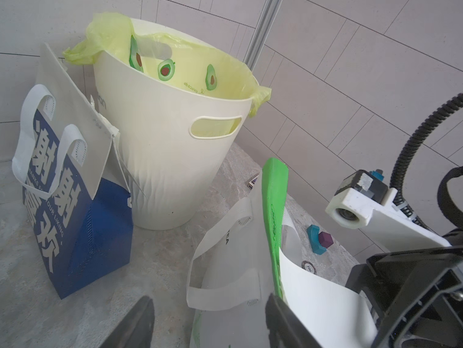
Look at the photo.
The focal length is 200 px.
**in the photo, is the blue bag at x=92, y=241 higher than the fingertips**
yes

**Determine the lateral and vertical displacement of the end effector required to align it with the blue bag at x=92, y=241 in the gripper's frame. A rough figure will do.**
left by 16 cm and down by 9 cm

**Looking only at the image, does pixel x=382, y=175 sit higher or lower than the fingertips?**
higher

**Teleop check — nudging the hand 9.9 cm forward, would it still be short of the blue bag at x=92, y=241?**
yes

